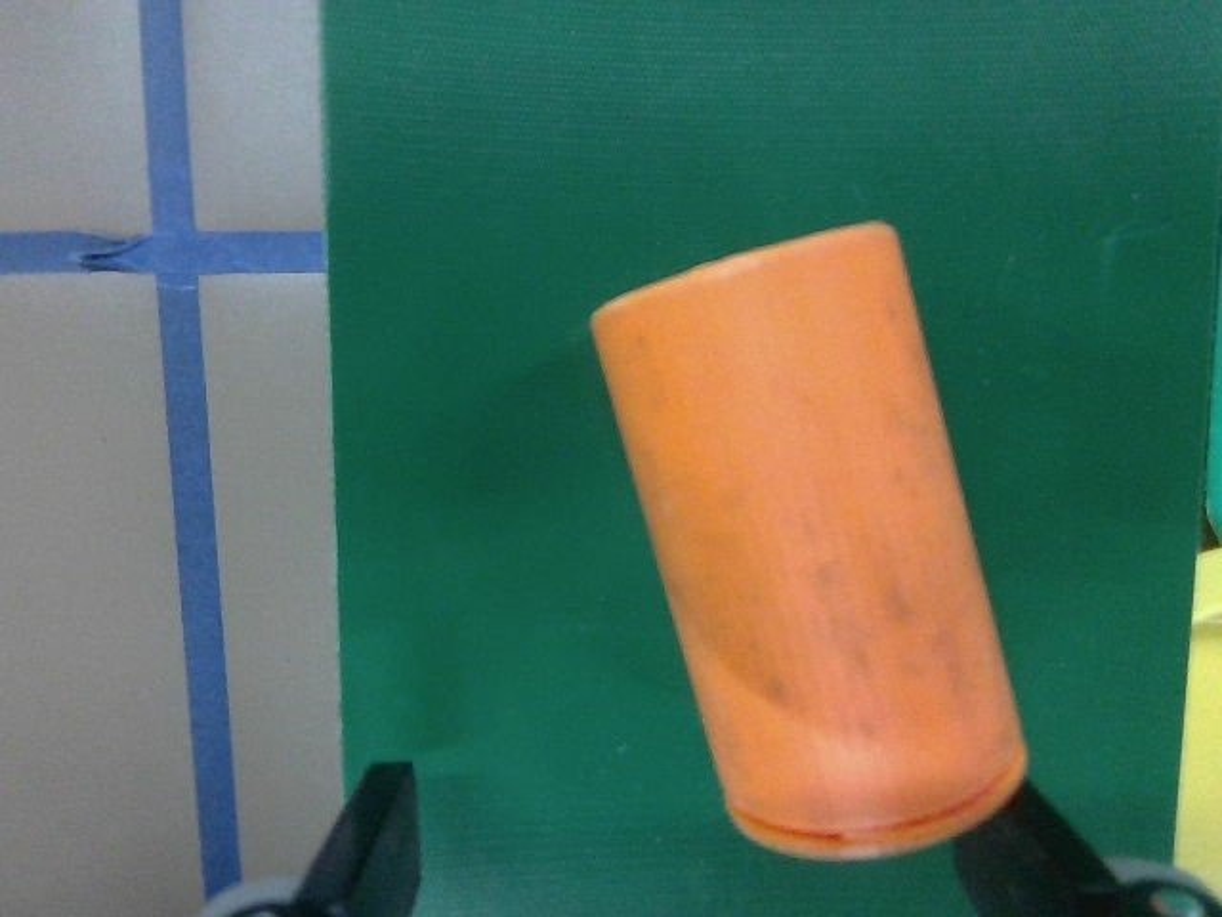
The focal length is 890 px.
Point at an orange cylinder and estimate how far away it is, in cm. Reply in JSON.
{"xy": [770, 381], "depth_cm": 11.7}
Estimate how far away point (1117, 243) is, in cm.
14.7
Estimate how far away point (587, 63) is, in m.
0.143
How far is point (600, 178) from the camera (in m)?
0.145
